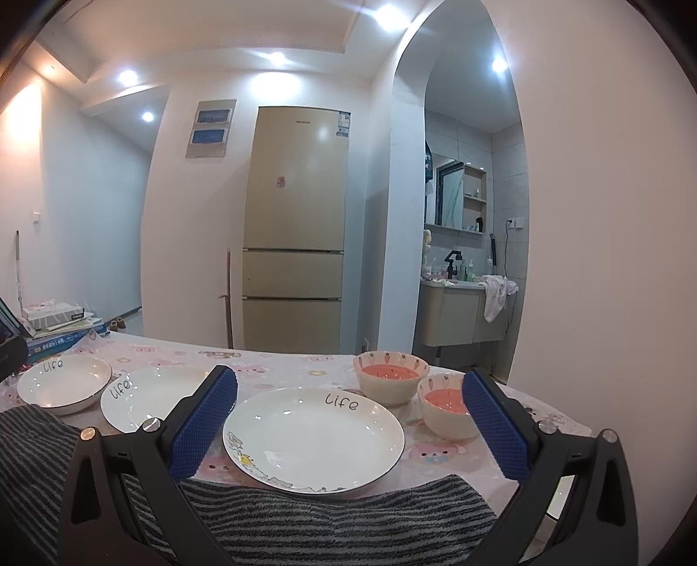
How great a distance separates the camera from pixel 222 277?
171.8 cm

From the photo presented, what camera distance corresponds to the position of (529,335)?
1.775 ft

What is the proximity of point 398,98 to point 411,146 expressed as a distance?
1.207ft

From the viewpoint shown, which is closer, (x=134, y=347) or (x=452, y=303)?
(x=134, y=347)

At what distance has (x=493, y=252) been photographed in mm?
2169

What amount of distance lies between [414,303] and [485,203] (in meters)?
1.309

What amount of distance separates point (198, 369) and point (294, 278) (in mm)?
1002

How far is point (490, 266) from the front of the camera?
2106mm

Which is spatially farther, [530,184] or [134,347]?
[530,184]

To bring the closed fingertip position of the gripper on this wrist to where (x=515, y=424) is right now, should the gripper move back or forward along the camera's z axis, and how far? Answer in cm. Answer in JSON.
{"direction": "back", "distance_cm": 6.6}

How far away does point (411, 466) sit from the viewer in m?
0.245

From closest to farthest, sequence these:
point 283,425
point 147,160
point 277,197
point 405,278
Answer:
1. point 283,425
2. point 277,197
3. point 405,278
4. point 147,160

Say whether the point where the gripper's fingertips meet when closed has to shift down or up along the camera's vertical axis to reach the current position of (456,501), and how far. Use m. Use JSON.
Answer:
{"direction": "down", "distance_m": 0.129}

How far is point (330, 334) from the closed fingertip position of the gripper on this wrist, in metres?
1.320

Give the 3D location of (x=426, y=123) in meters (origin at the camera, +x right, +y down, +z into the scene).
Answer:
(0.696, -1.456, 1.938)

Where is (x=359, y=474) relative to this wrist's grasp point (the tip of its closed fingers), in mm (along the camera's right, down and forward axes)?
(12, 157, 102)

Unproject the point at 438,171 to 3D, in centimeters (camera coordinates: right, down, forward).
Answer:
(77.0, -100.1, 201.8)

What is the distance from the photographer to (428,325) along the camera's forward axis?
1.691m

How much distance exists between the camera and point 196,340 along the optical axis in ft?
5.620

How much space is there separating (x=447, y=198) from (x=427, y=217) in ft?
0.932

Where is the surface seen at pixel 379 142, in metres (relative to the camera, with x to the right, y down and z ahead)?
(0.221, -1.002, 1.609)

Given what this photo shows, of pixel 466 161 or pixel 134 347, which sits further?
pixel 466 161

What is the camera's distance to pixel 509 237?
6.450 feet

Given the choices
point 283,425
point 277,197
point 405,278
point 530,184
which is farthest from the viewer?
point 405,278

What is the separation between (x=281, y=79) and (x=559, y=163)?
6.868 ft

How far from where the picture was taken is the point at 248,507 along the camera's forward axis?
14.6 cm

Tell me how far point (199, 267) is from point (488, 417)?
193.9 cm
